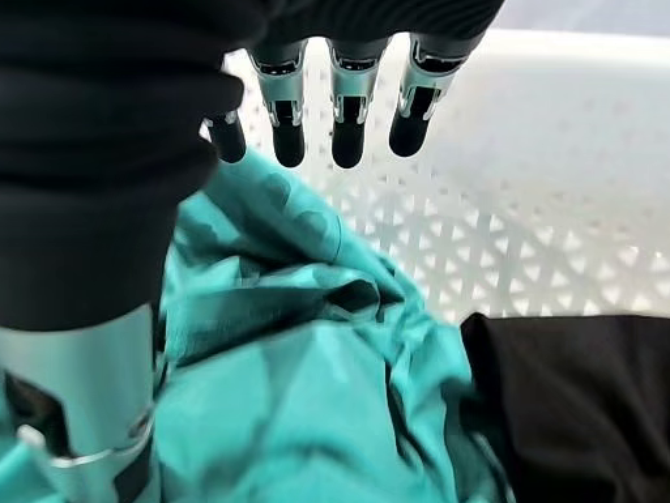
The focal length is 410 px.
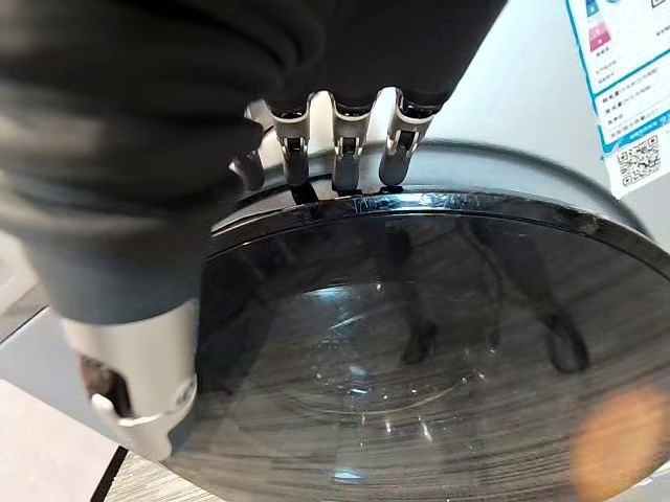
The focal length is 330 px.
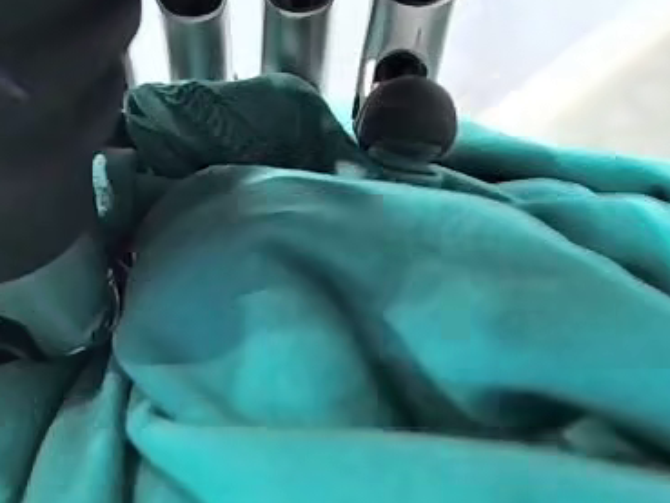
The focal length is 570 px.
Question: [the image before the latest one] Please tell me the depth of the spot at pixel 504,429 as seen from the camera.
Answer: 248 millimeters

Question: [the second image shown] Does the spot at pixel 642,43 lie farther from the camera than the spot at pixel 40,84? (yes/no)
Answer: Yes

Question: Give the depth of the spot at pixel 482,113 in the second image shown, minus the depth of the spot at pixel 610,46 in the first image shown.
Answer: 31 millimeters

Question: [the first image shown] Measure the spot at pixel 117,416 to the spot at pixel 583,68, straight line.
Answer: 192 millimeters

